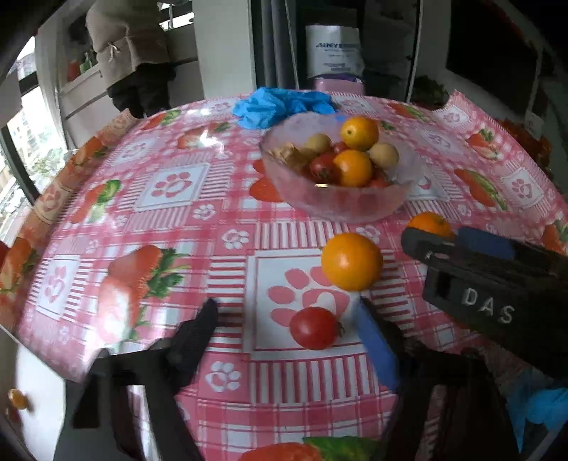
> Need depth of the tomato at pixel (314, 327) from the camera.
4 in.
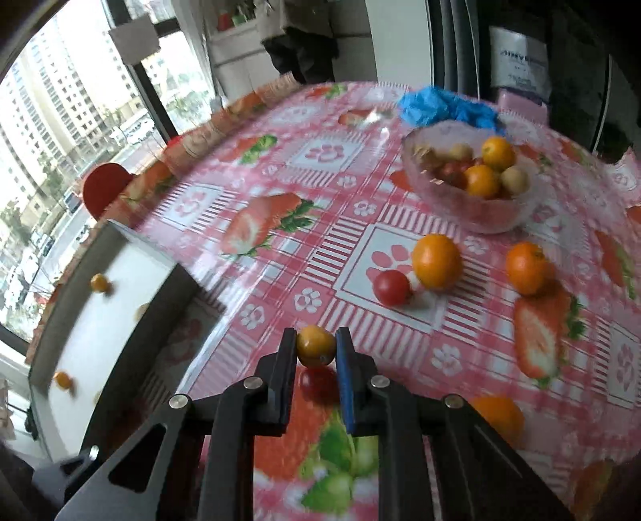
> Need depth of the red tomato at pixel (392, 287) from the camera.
6 in.
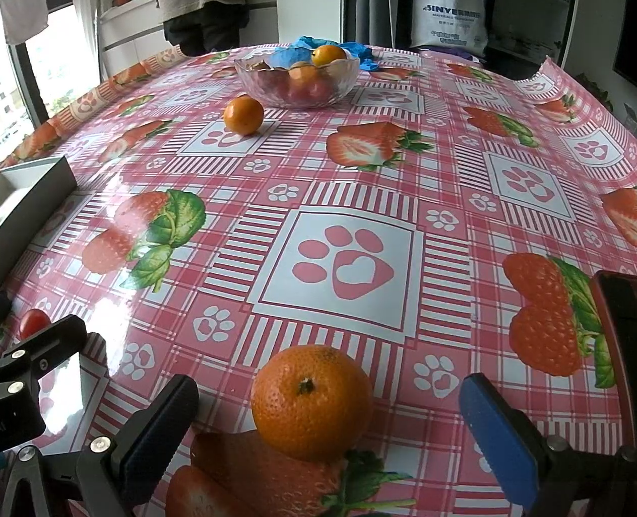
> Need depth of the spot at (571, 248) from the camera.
6 in.
